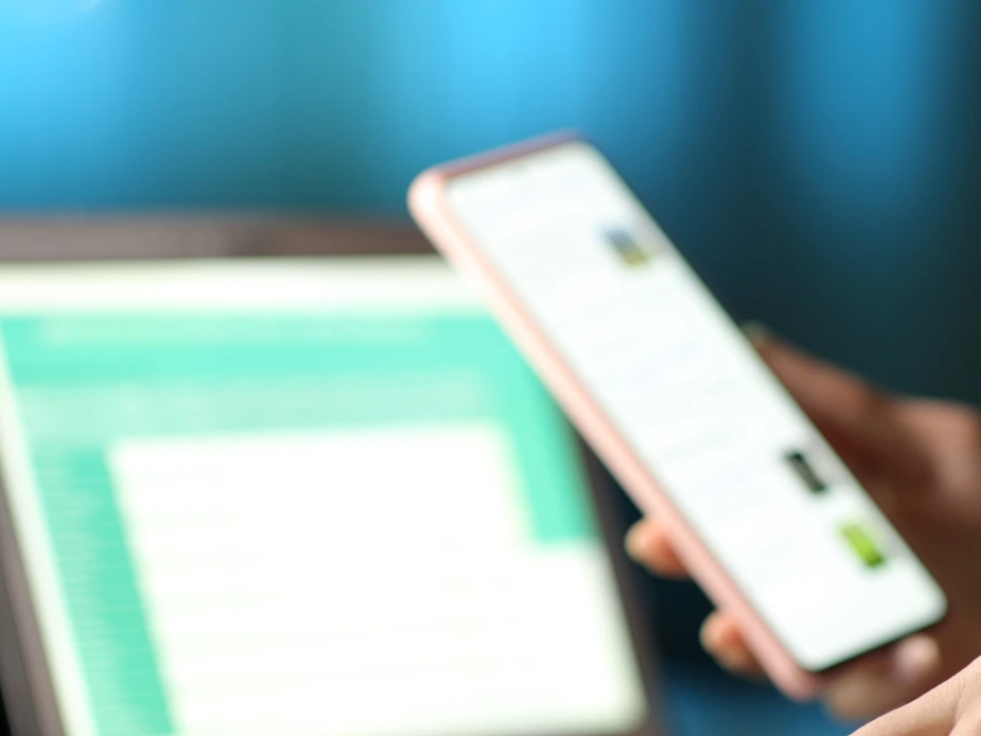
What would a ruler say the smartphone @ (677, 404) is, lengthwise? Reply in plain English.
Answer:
Around 149 millimetres long.
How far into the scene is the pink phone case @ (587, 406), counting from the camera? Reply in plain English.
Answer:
The camera is 619 millimetres from the pink phone case @ (587, 406).
